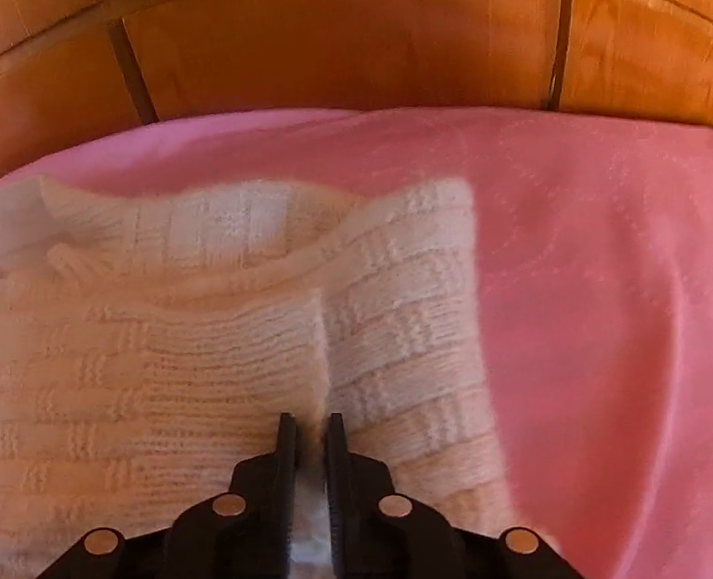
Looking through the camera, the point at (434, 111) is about two hundred eighty-six millimetres away.
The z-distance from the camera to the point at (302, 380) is one hundred twenty-two millimetres.
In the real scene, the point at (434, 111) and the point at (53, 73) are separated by three hundred eighteen millimetres, point to point.
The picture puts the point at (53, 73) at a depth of two hundred forty-seven millimetres.
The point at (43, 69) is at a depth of two hundred forty-one millimetres.
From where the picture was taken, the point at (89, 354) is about one hundred twenty-four millimetres away.
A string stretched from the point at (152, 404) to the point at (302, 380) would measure forty-nine millimetres.
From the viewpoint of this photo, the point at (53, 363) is one hundred twenty-two millimetres away.
